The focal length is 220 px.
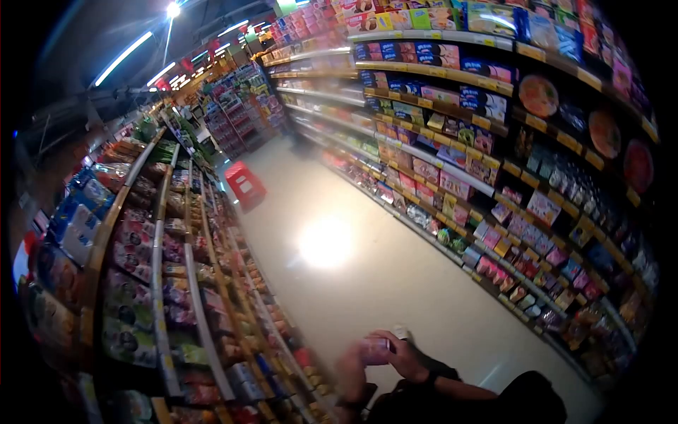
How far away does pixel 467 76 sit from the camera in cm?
58.5

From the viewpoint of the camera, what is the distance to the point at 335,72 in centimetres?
124.5

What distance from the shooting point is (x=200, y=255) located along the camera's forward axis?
3.565ft

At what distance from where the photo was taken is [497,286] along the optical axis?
3.616 ft

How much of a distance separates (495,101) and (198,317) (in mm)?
1409

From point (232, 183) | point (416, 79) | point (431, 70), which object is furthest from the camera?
point (232, 183)

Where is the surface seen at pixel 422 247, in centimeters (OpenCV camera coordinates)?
(69.9, 29.6, 170.2)

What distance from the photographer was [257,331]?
102.4 centimetres

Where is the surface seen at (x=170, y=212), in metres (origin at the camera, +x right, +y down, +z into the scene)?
(-1.019, -0.001, 1.026)

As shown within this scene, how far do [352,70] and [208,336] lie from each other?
1531mm

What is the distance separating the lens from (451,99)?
75.5 cm

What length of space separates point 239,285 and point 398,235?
1366 mm

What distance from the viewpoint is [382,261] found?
208.8cm

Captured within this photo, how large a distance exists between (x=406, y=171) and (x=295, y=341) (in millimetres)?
1398

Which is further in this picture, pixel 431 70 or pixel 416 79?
pixel 416 79

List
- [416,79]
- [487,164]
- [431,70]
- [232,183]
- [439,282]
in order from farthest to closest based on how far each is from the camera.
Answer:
[232,183] → [439,282] → [416,79] → [487,164] → [431,70]

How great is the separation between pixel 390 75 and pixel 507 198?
83.7 cm

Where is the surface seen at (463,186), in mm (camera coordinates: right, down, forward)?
(667, -137, 1025)

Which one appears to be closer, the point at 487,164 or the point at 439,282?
the point at 487,164

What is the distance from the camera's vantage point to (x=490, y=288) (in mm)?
1155

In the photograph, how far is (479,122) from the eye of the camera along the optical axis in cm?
68.9

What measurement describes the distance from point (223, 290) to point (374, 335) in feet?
3.161

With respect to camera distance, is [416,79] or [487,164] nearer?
[487,164]
